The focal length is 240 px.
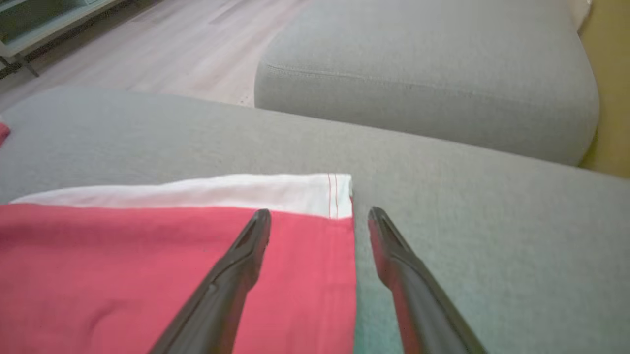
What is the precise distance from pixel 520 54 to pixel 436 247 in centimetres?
36.8

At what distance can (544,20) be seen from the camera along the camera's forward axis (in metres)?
0.389

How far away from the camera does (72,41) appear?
1.609 metres

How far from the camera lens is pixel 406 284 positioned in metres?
0.071

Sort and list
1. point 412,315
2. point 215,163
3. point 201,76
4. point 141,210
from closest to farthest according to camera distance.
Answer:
point 412,315
point 141,210
point 215,163
point 201,76

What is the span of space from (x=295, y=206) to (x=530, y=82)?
368 mm

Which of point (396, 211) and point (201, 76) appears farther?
point (201, 76)

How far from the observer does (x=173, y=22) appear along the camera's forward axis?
154.9cm

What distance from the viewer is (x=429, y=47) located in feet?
1.173

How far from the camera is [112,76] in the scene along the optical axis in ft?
3.966

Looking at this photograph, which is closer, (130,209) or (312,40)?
(130,209)

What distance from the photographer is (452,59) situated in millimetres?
342

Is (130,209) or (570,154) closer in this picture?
(130,209)

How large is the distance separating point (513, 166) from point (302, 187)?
0.184 meters

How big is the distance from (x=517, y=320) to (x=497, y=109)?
0.983 feet

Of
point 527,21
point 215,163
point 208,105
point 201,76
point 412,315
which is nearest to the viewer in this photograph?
point 412,315

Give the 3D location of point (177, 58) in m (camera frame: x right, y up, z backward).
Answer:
(-0.712, 0.718, -1.233)

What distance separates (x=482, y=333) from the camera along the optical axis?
0.424 feet

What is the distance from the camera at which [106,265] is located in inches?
6.14

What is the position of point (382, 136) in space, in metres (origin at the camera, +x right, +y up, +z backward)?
(0.066, 0.060, -0.240)

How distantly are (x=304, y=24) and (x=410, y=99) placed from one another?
10.41 inches

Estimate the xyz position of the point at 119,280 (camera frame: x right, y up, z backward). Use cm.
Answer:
(-12.4, -5.3, -15.0)

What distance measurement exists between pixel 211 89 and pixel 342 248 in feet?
3.588
